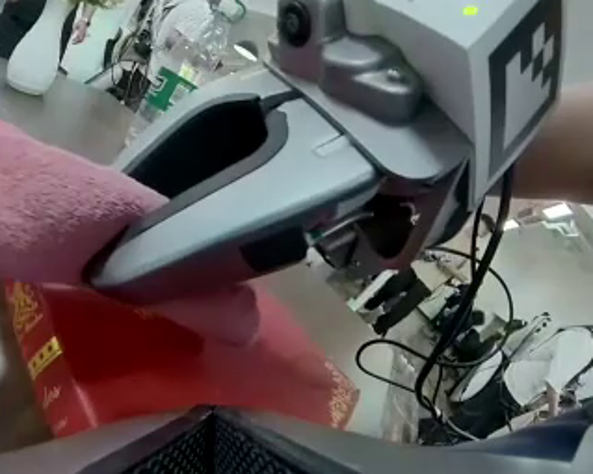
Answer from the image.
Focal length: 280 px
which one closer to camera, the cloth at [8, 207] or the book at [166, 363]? Should be the cloth.
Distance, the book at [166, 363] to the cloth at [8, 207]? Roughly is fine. approx 4 in
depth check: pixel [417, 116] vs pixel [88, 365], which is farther Pixel [417, 116] is the farther one.
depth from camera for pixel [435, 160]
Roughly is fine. The camera is 4 in from pixel [435, 160].
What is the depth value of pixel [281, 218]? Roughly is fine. That's 4 in.
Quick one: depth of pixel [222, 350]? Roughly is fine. I'd estimate 5 in.
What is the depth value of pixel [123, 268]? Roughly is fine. 3 in, roughly.
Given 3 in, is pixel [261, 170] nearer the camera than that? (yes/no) no
